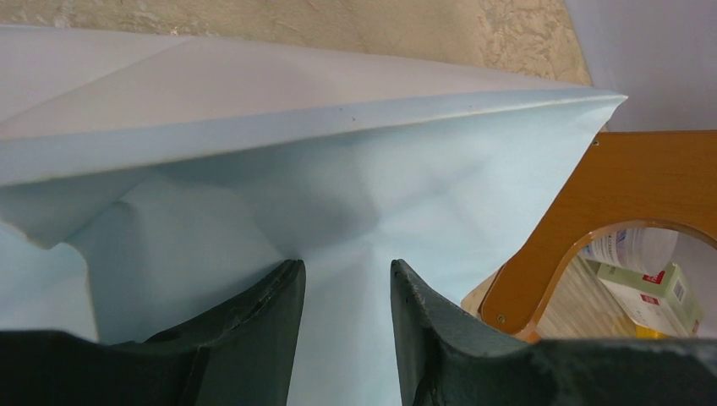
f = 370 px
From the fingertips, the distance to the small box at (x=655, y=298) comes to 30.4 cm.
